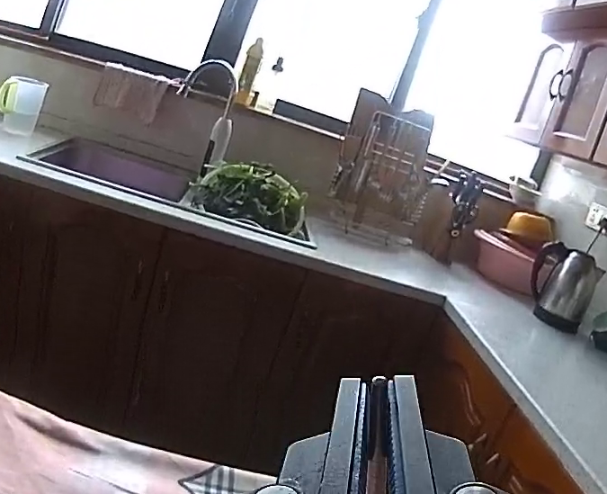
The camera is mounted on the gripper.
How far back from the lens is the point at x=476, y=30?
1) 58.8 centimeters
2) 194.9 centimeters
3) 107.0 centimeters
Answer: 2)
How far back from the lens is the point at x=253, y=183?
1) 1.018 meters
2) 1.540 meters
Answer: 2)
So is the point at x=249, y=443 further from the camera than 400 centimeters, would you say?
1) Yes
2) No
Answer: 2)
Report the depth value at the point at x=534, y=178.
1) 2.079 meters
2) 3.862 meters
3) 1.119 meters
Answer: 1)
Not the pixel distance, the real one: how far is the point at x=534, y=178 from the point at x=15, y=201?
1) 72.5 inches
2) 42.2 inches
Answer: 1)
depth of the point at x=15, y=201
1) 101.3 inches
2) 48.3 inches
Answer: 2)
